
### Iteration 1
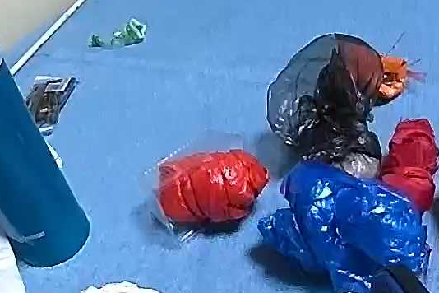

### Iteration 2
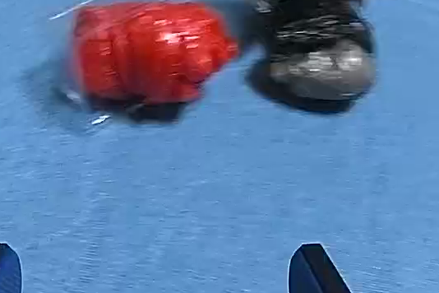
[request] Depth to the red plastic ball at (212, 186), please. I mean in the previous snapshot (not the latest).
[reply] Approximately 35.2 cm
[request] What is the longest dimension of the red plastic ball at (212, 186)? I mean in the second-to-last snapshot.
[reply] Approximately 8.0 cm
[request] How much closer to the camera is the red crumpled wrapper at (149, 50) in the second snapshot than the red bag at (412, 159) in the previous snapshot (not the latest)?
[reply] 8.0 cm
